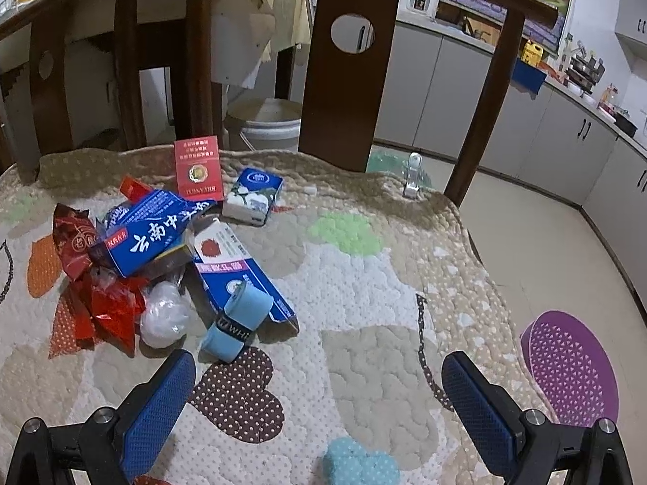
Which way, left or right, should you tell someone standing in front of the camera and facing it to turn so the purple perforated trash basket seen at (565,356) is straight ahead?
Left.
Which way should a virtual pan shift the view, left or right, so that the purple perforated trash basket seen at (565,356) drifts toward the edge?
Left.
